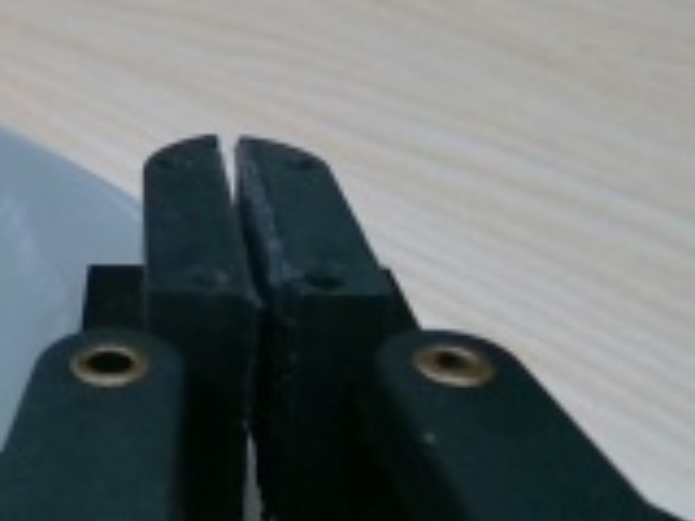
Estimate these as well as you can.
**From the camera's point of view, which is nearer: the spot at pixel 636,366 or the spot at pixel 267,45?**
The spot at pixel 636,366

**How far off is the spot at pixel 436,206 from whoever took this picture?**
Around 12.4 inches

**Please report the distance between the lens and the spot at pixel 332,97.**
Around 13.8 inches

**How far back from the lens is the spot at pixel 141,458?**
Around 2.4 inches

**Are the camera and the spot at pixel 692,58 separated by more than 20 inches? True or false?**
False

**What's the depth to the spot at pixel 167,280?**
Around 3.1 inches

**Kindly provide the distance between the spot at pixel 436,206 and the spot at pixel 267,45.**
Around 4.2 inches

